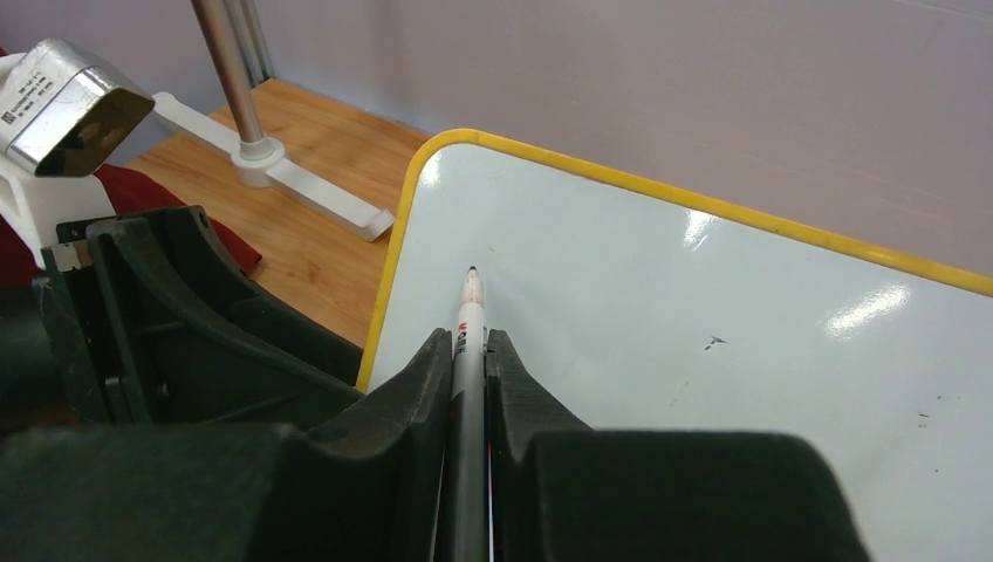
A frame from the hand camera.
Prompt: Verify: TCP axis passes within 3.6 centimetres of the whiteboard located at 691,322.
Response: No

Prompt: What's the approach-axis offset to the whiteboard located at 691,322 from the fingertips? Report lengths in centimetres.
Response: 2.9

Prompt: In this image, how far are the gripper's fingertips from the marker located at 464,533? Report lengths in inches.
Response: 2.6

